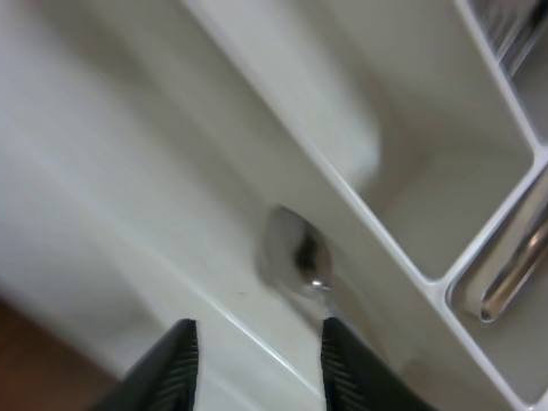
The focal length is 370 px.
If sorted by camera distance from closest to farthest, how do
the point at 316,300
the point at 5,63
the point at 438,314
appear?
1. the point at 5,63
2. the point at 438,314
3. the point at 316,300

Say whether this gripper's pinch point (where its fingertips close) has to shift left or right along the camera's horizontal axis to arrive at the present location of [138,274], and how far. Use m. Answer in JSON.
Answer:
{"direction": "left", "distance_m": 0.053}

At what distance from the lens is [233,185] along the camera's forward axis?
162 mm

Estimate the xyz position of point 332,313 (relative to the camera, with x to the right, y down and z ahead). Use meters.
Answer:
(0.030, 0.055, 0.190)

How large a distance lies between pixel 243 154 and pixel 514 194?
0.12 m

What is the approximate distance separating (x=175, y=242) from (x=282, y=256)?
1.91 inches

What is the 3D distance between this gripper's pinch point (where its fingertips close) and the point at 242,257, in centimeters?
7.6

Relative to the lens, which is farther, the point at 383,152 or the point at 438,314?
the point at 383,152

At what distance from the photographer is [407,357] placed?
20.8 centimetres

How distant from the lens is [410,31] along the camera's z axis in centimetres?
15.0

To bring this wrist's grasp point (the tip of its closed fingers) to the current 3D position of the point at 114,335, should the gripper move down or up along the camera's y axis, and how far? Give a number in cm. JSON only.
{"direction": "down", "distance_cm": 2.1}

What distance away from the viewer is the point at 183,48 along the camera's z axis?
0.479ft

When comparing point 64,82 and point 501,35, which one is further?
point 501,35

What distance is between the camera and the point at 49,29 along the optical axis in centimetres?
12.9

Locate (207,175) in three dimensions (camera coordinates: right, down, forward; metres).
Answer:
(-0.029, -0.013, 0.158)

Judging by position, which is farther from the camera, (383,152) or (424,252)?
(383,152)

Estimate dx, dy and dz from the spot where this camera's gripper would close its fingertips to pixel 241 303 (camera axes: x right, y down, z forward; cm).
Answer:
(-1.1, 1.2, 7.8)

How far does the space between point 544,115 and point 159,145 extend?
17.6 centimetres

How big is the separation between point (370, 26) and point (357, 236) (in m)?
0.09

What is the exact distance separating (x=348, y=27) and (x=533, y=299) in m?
0.19

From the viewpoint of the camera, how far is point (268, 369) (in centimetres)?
18.4

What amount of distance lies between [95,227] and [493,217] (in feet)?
0.54

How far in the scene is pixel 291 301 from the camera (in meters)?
0.18

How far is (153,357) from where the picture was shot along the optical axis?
0.230 feet

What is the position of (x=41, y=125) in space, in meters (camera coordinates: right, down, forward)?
(-0.085, -0.030, 0.132)

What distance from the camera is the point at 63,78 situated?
13.3 cm

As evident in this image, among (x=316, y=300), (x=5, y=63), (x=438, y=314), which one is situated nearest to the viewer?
(x=5, y=63)
